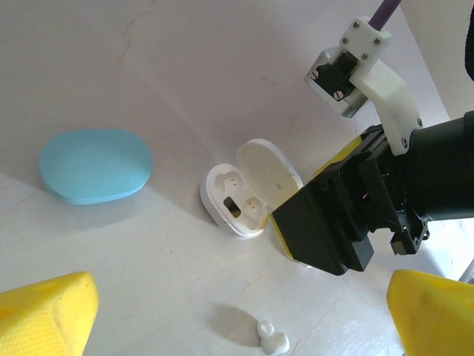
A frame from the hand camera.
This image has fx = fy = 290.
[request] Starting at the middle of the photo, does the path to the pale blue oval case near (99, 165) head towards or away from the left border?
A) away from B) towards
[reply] B)
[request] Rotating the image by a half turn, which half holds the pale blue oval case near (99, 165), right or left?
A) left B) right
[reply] B)
